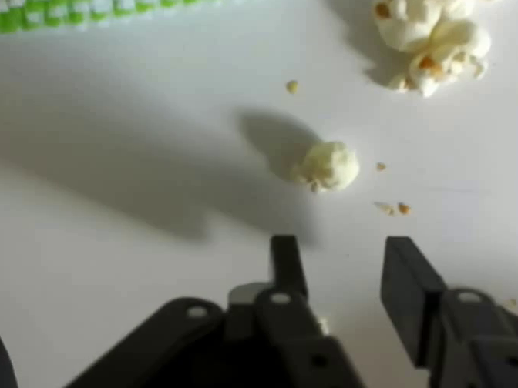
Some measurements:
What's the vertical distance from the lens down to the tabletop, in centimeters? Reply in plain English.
The camera is 17.9 cm above the tabletop.
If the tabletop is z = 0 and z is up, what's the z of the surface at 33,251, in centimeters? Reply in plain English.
Measured up from the tabletop, the surface at 33,251 is at 0.0 cm.
